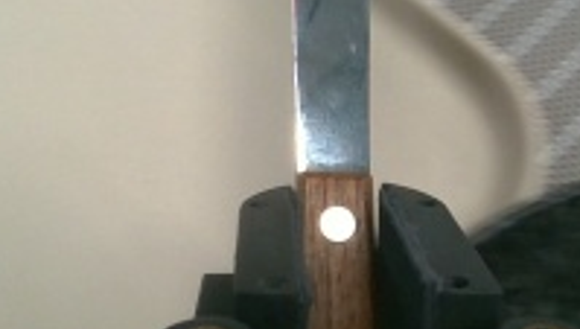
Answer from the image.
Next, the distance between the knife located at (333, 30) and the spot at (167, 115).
82 mm
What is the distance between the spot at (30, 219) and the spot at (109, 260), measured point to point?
25 mm
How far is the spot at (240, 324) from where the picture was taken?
72 mm
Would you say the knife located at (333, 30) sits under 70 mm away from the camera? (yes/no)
no
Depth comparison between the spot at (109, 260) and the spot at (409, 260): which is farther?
the spot at (109, 260)
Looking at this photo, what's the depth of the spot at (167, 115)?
172 mm
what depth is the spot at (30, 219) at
164 mm
